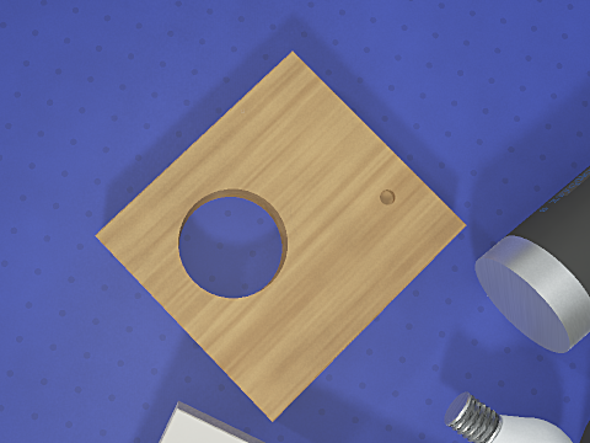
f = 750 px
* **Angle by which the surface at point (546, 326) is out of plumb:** 0 degrees
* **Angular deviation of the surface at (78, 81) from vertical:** 90 degrees
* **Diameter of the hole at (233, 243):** 1.8 inches
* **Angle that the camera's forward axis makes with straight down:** 11 degrees
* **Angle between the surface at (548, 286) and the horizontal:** 11 degrees
